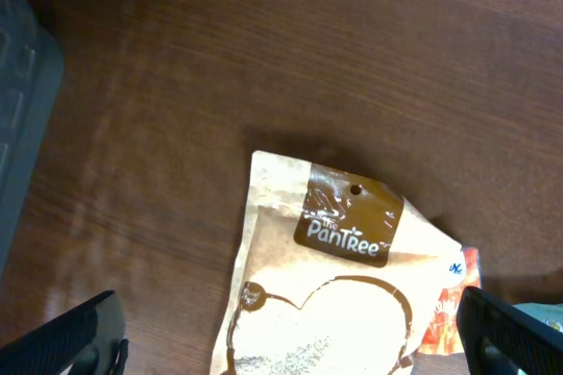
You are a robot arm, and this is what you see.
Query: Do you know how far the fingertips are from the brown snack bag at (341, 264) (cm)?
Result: 15.5 centimeters.
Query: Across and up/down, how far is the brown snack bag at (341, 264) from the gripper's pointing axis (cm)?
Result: Right: 3.6 centimeters; down: 8.5 centimeters.
